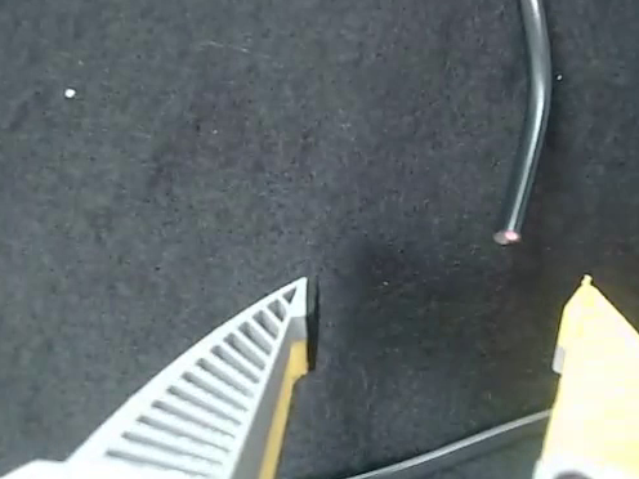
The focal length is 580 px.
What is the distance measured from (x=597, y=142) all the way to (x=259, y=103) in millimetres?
73

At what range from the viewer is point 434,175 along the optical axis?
12.5 centimetres

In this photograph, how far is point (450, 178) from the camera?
0.125m

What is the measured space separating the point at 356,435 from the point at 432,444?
0.017 meters

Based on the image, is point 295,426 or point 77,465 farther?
point 295,426

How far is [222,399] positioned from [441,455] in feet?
0.205

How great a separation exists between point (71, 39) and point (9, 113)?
0.076 ft

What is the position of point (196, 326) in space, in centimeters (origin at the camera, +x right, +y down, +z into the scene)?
(-2.8, 2.0, 13.8)

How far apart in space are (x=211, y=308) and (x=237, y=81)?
0.170 feet

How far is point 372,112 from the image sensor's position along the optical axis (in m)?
0.126

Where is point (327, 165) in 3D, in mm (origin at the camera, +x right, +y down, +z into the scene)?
(2, -16, 129)

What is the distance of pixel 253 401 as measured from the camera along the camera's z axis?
0.092 metres

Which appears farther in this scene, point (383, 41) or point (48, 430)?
point (48, 430)

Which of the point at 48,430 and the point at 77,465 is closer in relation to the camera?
the point at 77,465

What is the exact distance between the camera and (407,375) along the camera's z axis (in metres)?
0.132

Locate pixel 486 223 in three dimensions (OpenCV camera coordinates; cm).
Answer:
(3.6, -0.3, 12.5)

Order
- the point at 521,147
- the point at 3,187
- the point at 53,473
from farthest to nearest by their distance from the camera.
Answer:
the point at 3,187 → the point at 521,147 → the point at 53,473

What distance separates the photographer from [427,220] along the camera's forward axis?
127mm

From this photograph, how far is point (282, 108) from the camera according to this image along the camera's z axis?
12.9 centimetres

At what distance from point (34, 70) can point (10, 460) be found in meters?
0.095

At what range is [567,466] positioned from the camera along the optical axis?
72 millimetres

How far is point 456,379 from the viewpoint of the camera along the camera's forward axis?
5.12 inches

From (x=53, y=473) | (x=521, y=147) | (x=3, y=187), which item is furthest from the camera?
(x=3, y=187)
